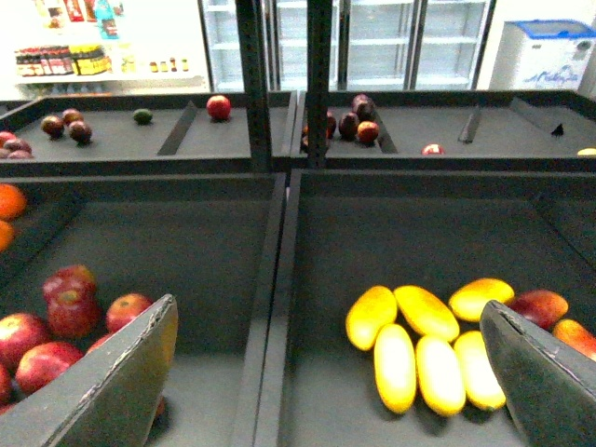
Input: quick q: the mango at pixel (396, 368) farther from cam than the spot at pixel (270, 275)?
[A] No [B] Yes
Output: A
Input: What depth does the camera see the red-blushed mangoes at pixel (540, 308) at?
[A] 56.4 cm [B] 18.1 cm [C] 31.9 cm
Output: A
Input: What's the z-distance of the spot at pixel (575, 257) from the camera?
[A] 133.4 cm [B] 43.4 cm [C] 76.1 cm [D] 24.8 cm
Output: C
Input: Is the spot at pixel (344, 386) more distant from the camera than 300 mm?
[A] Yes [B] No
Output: A
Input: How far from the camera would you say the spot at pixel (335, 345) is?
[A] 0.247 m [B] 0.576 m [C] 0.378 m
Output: B
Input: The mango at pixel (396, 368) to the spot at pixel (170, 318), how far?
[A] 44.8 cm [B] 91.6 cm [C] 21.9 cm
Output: A
